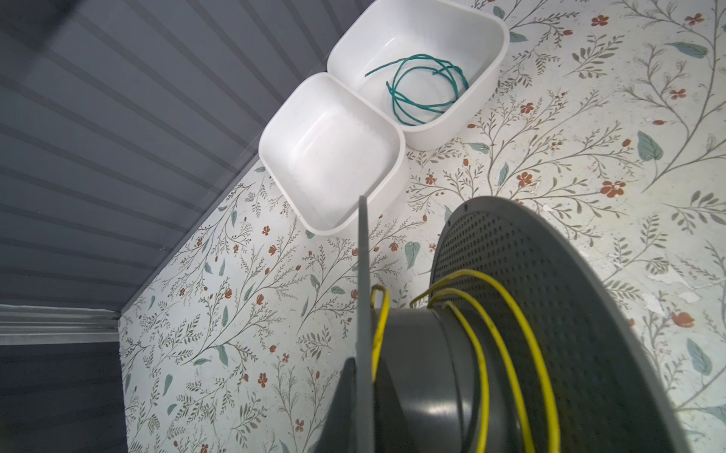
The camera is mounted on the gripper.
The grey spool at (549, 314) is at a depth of 8.5 centimeters.
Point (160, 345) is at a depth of 46.5 centimeters.
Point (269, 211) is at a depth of 45.1 centimeters.
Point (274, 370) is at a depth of 35.1 centimeters.
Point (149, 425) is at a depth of 41.6 centimeters.
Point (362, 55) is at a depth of 43.0 centimeters.
